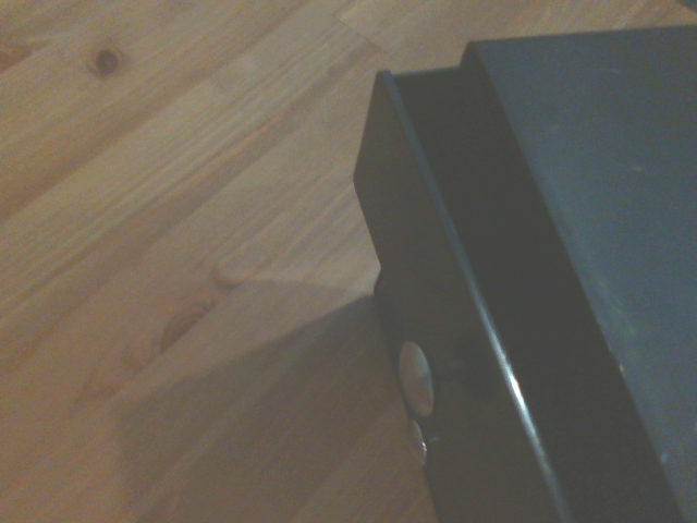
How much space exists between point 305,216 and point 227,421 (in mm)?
111

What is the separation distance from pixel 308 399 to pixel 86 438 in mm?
93

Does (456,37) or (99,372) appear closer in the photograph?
(99,372)

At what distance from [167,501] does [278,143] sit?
19.0 cm

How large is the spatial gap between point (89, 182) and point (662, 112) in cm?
26.2

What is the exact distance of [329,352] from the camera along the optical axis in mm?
304

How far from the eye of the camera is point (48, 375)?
0.937 ft

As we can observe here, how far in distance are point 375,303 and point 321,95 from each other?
0.13 meters

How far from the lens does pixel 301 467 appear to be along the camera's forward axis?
0.28m

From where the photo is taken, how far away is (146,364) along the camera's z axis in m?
0.29

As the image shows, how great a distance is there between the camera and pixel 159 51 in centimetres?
38.1

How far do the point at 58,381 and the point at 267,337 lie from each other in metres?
0.09

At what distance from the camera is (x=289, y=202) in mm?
341

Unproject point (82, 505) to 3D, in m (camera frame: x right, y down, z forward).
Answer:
(-0.104, 0.093, 0.263)

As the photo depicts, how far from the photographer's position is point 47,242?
12.44 inches

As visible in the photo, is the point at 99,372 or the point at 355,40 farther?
the point at 355,40

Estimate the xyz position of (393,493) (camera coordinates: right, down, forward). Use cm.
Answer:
(2.0, 9.4, 27.8)

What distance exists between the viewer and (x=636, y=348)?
6.34 inches

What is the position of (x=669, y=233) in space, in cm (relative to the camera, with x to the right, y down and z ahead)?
(8.6, -1.0, 17.7)

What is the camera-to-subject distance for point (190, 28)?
1.287ft

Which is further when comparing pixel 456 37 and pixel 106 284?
pixel 456 37
